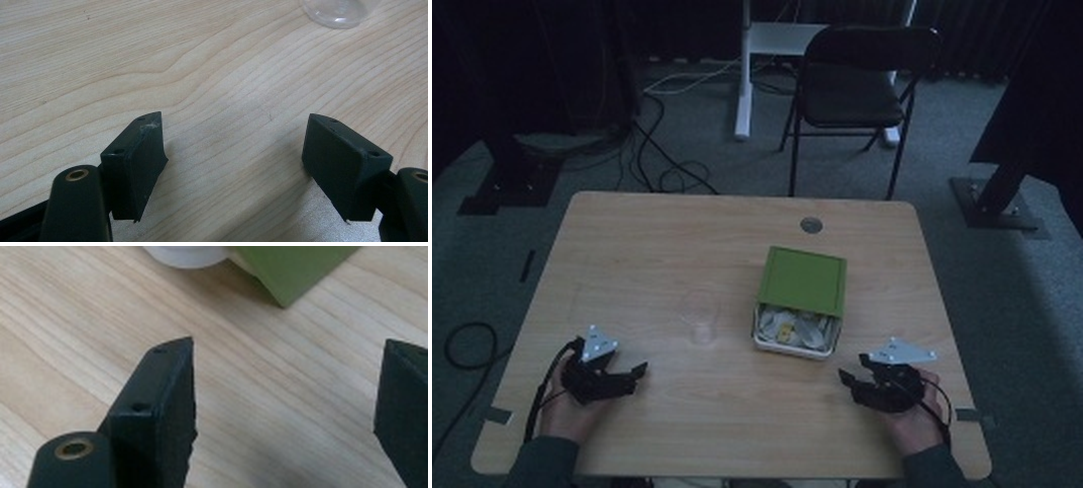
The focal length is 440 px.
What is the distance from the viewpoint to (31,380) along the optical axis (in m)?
0.159

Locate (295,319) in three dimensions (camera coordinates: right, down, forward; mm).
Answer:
(31, -18, 161)

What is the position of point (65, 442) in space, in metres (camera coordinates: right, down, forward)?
(-0.023, 0.012, 0.071)

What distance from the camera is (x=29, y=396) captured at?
15.5cm

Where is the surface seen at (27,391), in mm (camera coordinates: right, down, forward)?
(-64, 9, 156)

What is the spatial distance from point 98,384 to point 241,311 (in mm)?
58

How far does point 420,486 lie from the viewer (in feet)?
0.265

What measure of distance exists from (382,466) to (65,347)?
11.7cm

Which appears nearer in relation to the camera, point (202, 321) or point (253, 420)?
point (253, 420)

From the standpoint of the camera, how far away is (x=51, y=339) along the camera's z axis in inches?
6.54

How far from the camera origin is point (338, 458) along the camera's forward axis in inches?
5.32

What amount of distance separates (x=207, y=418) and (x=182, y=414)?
0.058m

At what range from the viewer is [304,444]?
5.46 inches

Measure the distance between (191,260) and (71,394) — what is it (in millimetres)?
66

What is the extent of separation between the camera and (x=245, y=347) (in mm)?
157

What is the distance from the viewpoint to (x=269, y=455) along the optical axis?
0.138 meters

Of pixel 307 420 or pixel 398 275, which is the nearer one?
pixel 307 420

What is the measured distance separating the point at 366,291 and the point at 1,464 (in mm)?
141

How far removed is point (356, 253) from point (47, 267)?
12.7 cm

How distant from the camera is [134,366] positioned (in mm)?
158

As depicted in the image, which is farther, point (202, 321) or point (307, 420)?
point (202, 321)
